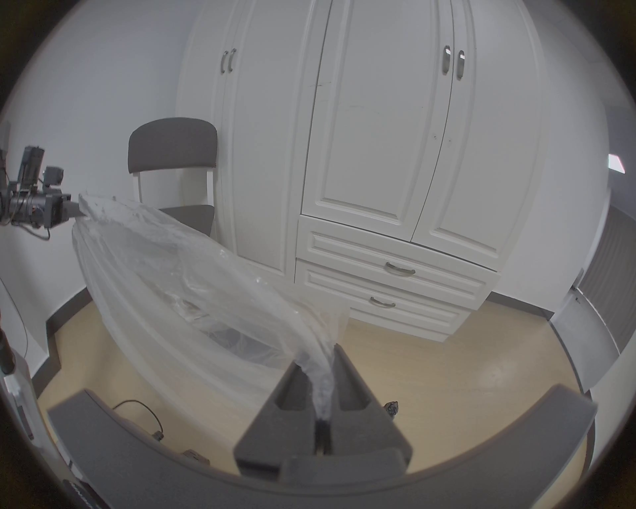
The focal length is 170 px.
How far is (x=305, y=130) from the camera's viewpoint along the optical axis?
1.567ft

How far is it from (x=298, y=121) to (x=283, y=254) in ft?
1.68

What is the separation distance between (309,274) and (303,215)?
0.856 feet

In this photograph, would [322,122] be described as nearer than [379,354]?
Yes

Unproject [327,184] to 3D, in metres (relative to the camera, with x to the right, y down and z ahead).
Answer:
(0.030, -0.235, 0.543)

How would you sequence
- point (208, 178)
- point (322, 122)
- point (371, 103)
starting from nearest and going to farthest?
point (371, 103) < point (322, 122) < point (208, 178)

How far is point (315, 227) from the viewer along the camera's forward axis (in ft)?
2.02

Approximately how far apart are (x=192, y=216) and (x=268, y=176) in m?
0.31

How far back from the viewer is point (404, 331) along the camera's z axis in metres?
0.72

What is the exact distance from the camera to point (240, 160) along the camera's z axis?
595mm

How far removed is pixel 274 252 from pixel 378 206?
1.538 feet

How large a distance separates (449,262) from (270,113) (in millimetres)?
805

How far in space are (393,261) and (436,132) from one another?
432mm

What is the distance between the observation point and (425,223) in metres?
0.49

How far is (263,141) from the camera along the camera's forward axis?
534mm

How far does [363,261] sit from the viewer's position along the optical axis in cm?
61.6

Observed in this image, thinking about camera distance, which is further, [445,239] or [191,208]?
[191,208]

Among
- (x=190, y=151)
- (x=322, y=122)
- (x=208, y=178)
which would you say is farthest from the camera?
(x=208, y=178)

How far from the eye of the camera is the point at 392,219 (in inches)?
20.76

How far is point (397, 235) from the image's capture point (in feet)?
1.78

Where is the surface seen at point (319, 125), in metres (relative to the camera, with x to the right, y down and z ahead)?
(0.004, -0.406, 0.459)

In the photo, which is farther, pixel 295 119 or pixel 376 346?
pixel 376 346

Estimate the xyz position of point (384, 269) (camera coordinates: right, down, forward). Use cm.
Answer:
(23.9, 5.2, 59.9)
